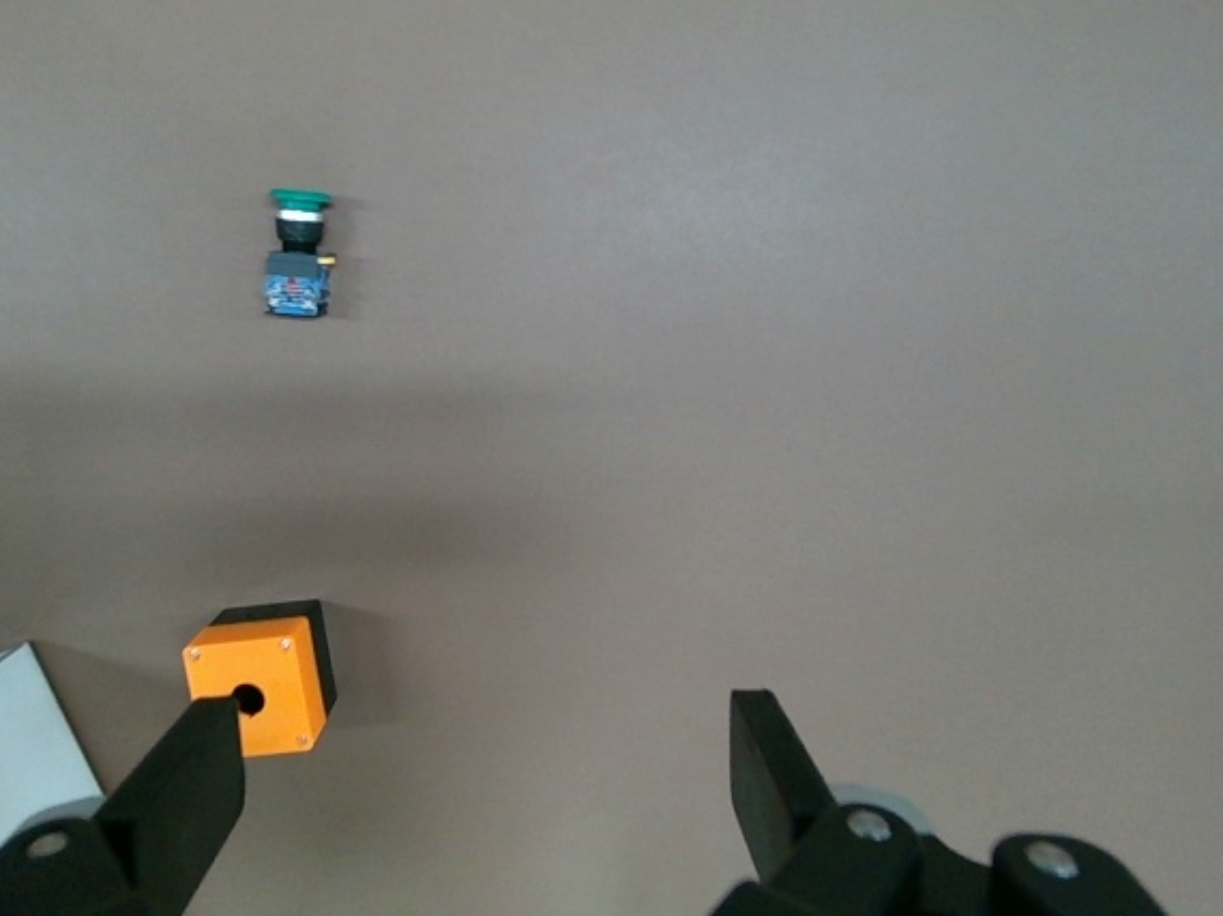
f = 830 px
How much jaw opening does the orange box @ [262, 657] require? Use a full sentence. The orange box @ [262, 657] is roughly 0.09m across.
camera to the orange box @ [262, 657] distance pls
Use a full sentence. The z-distance from the camera to the orange box @ [262, 657] is 0.52m.
